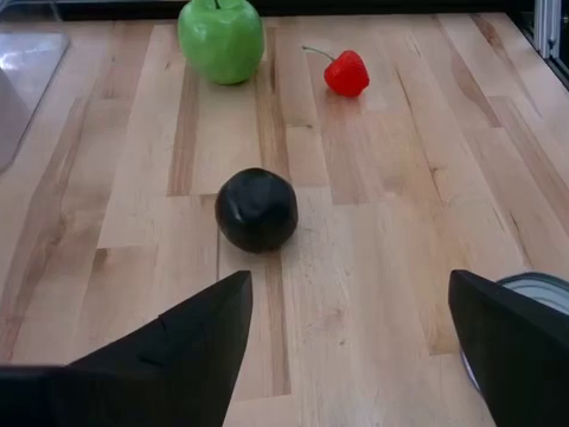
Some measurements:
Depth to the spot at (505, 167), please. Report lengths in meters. 0.321 meters from the camera.
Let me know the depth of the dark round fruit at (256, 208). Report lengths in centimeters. Its depth is about 24.7 centimeters.
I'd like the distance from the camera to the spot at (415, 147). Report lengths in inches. The camera is 13.3 inches from the spot at (415, 147).
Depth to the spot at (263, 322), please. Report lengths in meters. 0.248 meters.
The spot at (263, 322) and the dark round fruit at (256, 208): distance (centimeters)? Around 7.3 centimeters, point to point.
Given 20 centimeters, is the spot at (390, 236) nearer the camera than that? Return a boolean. false
